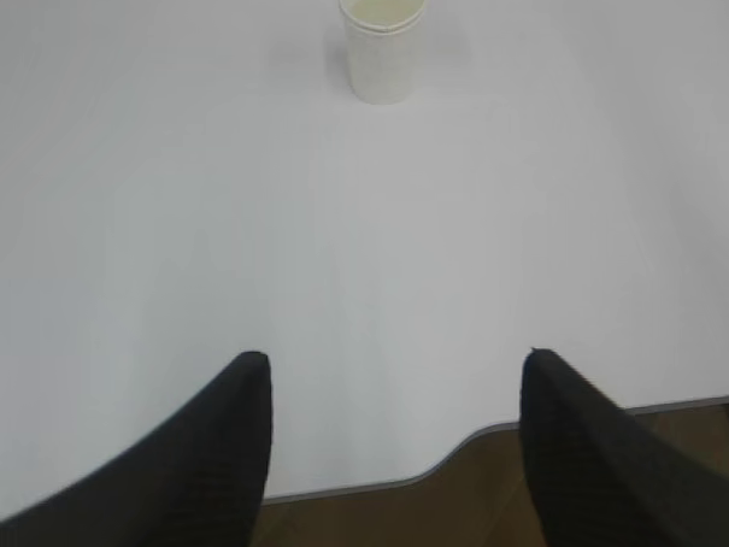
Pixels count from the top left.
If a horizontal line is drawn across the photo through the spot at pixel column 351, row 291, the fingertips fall below it.
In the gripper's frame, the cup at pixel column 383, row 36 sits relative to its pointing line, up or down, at 5.5 cm up.
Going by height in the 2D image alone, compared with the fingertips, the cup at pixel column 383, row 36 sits higher.
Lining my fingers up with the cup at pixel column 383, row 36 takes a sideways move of 0.6 cm left.
